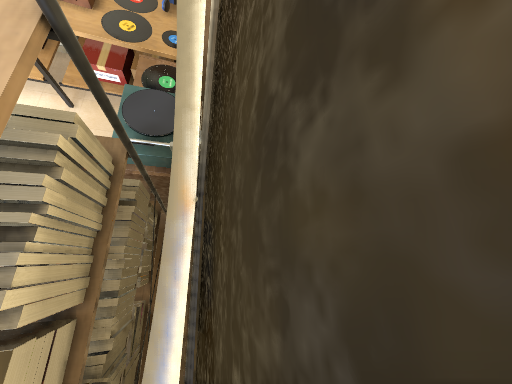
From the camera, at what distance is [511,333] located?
4.7 centimetres

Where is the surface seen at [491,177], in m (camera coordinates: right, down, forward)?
(0.064, -0.004, 0.052)

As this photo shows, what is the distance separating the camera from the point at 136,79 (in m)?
1.215

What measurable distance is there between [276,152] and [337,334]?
0.154 metres

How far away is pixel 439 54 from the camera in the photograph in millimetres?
66

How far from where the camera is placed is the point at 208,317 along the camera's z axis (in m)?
0.776

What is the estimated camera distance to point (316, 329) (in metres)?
0.119

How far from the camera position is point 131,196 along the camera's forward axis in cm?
68.8

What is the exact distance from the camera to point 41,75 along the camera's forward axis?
1524mm

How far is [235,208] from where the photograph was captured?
39.1 centimetres

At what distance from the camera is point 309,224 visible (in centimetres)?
13.4

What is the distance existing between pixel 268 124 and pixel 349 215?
0.164 metres

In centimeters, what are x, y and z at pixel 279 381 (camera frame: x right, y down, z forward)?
(2.0, 15.8, 16.0)

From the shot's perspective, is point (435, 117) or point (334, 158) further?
point (334, 158)

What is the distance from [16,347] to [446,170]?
0.532m

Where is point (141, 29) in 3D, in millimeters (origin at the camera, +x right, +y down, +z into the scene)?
(-793, -1126, 1334)

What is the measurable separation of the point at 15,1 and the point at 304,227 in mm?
464

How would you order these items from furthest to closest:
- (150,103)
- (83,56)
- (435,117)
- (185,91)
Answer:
(150,103), (83,56), (435,117), (185,91)

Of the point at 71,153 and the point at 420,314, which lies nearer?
the point at 420,314

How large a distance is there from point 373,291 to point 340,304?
25 millimetres

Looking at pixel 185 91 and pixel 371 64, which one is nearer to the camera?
pixel 185 91

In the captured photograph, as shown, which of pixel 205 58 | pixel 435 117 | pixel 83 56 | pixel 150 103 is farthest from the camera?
pixel 150 103

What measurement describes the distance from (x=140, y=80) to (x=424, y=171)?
5.132 ft
